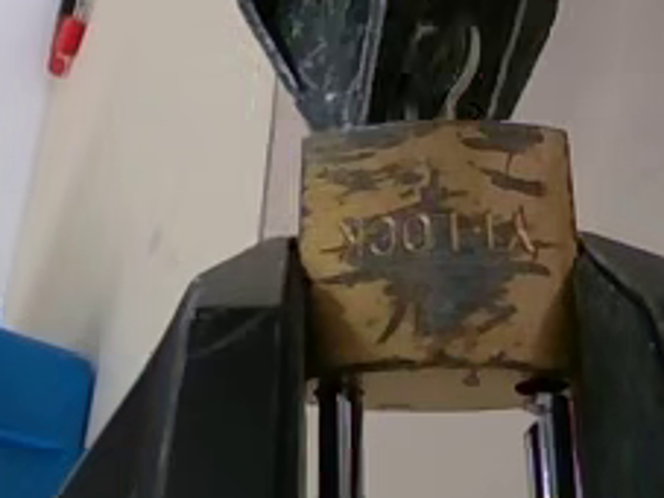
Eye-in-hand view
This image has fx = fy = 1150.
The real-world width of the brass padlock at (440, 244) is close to 2.1 centimeters.
